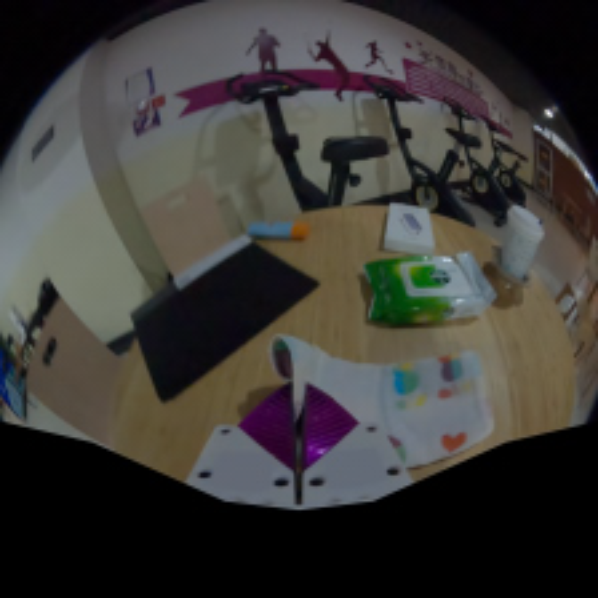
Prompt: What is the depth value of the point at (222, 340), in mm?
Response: Maybe 341 mm.

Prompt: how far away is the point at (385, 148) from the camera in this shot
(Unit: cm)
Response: Close to 74.4 cm.

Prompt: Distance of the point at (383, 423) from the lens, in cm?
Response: 21.0 cm or so.

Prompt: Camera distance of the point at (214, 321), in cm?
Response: I'd say 36.8 cm.

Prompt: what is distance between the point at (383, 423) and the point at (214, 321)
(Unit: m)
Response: That's roughly 0.292 m.

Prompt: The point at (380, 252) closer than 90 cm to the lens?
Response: Yes

